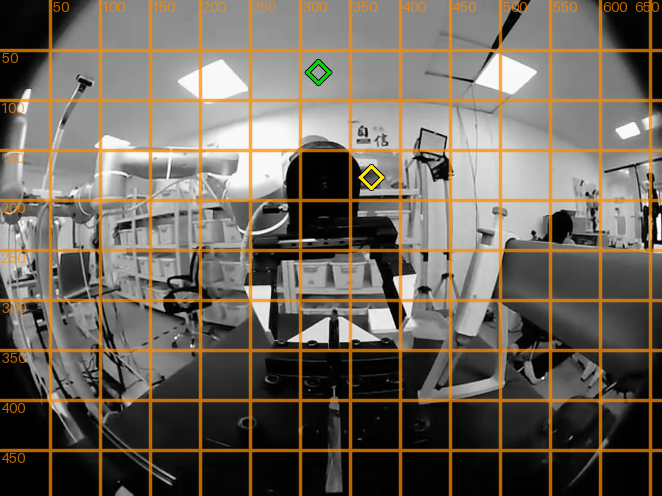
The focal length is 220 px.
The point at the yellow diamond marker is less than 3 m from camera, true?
yes

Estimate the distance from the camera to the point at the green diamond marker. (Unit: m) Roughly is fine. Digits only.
1.7

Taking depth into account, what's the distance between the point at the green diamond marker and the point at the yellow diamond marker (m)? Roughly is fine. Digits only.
1.2

